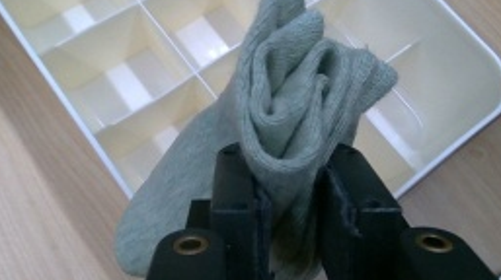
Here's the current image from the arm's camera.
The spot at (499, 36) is 0.0 cm above the table.
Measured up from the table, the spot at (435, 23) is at 6.3 cm.
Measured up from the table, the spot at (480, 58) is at 7.0 cm.
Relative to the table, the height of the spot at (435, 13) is 6.8 cm.
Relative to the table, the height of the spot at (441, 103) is 2.4 cm.
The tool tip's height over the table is 15.3 cm.
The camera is 26.1 cm above the table.
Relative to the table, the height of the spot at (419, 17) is 5.8 cm.
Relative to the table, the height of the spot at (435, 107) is 1.8 cm.
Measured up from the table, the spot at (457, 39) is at 6.7 cm.
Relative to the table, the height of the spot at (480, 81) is 6.2 cm.
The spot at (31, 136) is 0.0 cm above the table.
